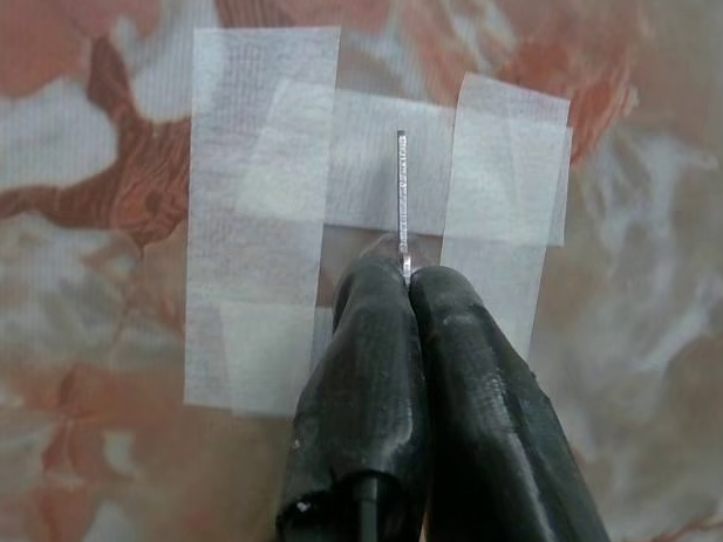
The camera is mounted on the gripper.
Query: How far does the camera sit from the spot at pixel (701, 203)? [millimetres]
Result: approximately 149 millimetres
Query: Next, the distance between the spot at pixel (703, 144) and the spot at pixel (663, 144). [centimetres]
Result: approximately 1.4 centimetres
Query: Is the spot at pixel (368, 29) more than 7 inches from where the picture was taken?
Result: no
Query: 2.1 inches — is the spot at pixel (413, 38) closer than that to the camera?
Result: no
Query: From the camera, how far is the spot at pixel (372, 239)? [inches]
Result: approximately 5.0 inches
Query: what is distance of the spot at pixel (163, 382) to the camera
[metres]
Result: approximately 0.126 metres
